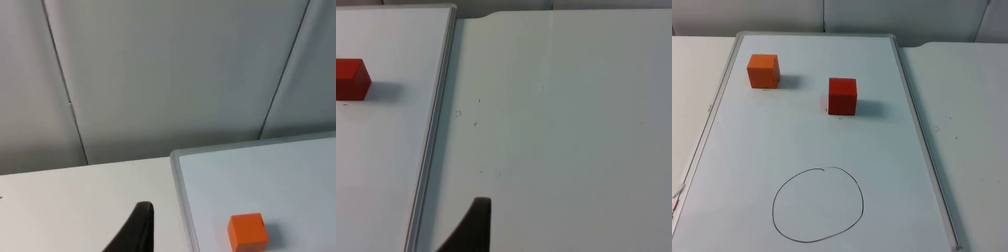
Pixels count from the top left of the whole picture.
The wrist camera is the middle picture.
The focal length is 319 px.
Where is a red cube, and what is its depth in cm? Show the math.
Location: (350, 79)
Edges: (353, 58), (353, 100)
Size in pixels = 100 − 58 = 42 px
True size ≈ 6.7 cm
Depth = focal length × true size / size in pixels = 319 × 6.7 / 42 = 50.9 cm
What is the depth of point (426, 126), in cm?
50.4
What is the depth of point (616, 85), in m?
0.562
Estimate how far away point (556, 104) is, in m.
0.537
